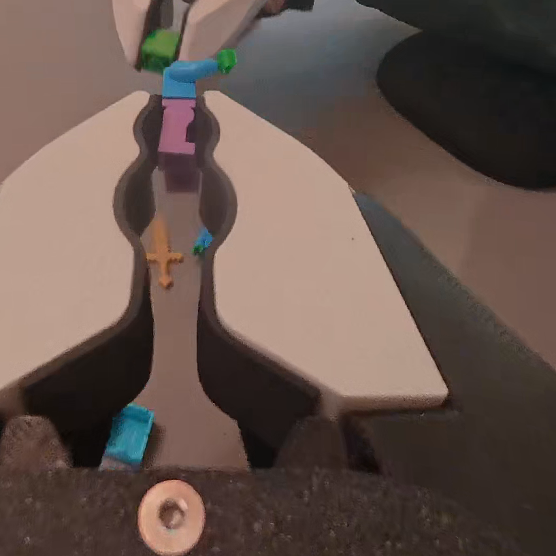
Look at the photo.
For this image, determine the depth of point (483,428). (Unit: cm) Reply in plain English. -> The range from the camera to point (483,428) is 7.2 cm.
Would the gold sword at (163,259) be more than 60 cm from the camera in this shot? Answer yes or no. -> no
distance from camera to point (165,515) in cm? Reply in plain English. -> Looking through the camera, point (165,515) is about 5.8 cm away.
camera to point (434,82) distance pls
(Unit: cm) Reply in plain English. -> Point (434,82) lies at roughly 32.7 cm from the camera.
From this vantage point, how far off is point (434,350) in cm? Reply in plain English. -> From where the picture was taken, point (434,350) is about 7.8 cm away.
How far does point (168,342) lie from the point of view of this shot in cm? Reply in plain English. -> The camera sees point (168,342) at a depth of 22.0 cm.
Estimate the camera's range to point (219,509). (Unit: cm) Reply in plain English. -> The distance between the lens and point (219,509) is 5.6 cm.
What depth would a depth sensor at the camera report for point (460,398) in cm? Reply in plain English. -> The distance from the camera to point (460,398) is 7.4 cm.
